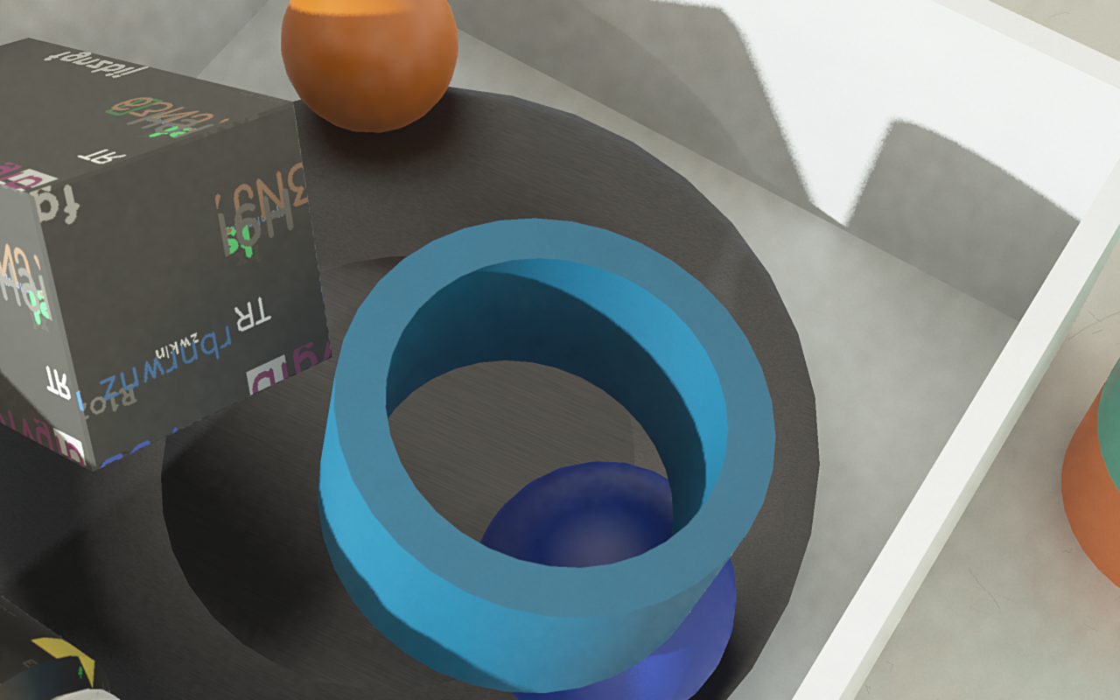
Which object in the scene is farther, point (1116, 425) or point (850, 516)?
point (850, 516)

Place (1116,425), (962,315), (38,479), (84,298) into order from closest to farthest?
(84,298) < (1116,425) < (38,479) < (962,315)

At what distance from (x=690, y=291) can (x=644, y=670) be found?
3.65 inches

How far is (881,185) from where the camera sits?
19.82 inches

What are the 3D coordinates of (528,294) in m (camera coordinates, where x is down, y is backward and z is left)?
(-0.013, -0.392, 0.008)

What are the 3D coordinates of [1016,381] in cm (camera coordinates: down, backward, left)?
(0.7, -37.6, -10.4)

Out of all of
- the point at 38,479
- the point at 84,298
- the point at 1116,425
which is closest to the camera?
the point at 84,298

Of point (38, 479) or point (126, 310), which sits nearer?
point (126, 310)

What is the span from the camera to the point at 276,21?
1.896 ft

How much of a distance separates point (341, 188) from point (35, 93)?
136 millimetres

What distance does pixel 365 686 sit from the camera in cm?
46.1

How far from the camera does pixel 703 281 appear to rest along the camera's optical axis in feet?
1.656

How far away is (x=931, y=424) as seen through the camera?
50.1cm

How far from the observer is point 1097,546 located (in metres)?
0.475

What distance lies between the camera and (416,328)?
37.5 centimetres

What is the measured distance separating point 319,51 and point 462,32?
10.0cm

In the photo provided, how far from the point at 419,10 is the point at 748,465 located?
196 mm

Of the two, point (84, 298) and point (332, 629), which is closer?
point (84, 298)

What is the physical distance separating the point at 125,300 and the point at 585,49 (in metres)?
0.222

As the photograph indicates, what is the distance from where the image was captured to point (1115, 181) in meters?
0.402

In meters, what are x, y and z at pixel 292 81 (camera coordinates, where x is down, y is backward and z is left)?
(-0.081, -0.501, 0.081)

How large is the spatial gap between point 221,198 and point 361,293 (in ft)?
0.481

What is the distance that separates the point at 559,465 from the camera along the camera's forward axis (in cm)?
49.2
